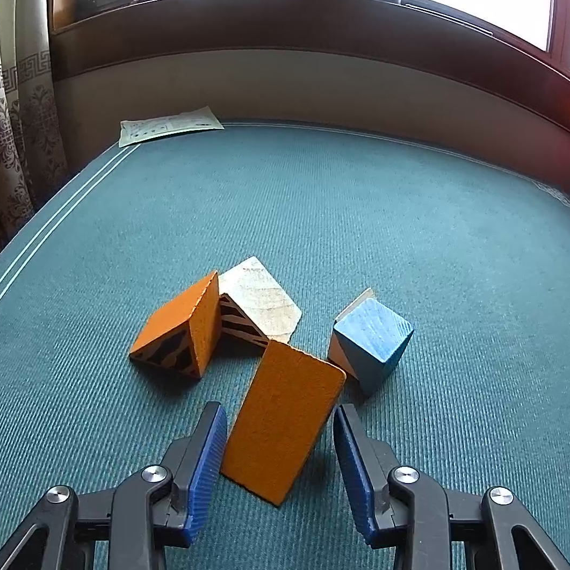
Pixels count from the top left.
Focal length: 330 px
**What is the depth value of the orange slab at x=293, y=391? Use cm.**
It's roughly 10.8 cm from the lens.

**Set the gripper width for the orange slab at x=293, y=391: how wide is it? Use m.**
Somewhere near 0.029 m.

